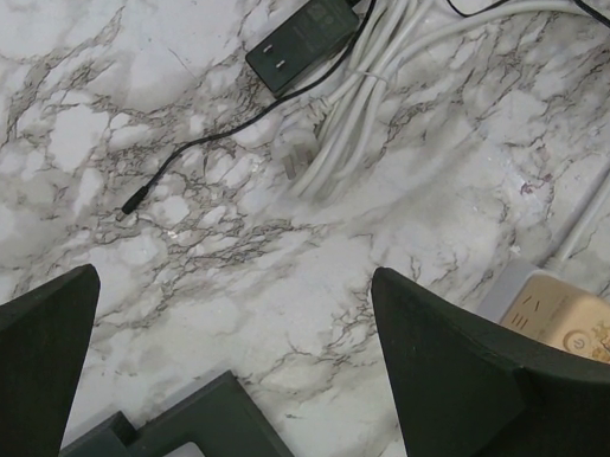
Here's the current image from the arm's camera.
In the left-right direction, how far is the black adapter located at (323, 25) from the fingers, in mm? Looks like 52 millimetres right.
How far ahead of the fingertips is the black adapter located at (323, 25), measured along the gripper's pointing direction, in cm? Estimated 21.0 centimetres.
